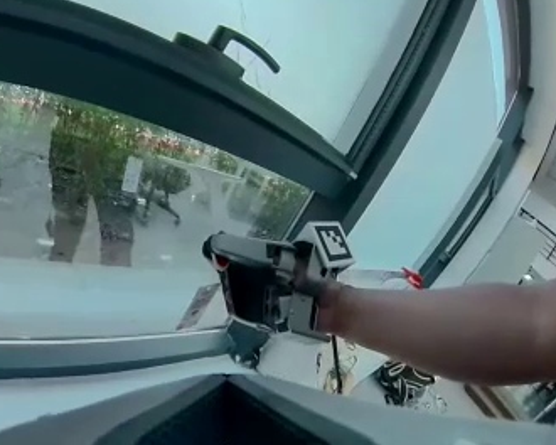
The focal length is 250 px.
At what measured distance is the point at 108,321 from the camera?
531mm

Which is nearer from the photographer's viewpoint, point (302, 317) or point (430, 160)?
point (302, 317)

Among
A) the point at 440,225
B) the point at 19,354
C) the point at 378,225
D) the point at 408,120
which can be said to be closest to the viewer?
the point at 19,354

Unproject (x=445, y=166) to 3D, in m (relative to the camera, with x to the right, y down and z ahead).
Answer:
(0.840, -0.286, 1.193)

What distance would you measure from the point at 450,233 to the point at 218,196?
2038mm

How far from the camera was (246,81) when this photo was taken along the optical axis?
1.313 ft

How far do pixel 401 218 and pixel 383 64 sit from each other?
0.755m

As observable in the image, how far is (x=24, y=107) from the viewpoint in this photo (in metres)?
0.245

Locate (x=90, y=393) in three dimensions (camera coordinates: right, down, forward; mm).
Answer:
(-428, 407, 411)

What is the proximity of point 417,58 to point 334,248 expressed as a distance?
0.550 meters

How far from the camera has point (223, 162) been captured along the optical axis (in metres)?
0.522

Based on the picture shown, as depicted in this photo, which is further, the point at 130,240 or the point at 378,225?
the point at 378,225

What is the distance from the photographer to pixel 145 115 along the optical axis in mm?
306

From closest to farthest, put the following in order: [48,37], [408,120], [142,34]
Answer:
1. [48,37]
2. [142,34]
3. [408,120]

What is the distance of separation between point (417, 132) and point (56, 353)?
124.3cm

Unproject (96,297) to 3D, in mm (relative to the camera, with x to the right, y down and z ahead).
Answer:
(-421, 175, 479)

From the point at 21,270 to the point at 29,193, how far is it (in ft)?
0.576

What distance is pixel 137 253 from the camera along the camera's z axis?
501 millimetres

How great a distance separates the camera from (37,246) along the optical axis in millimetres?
346

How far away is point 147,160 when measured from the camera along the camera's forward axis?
42.0 cm

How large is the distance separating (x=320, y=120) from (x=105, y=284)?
0.619 metres

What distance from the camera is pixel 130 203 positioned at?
1.439 feet
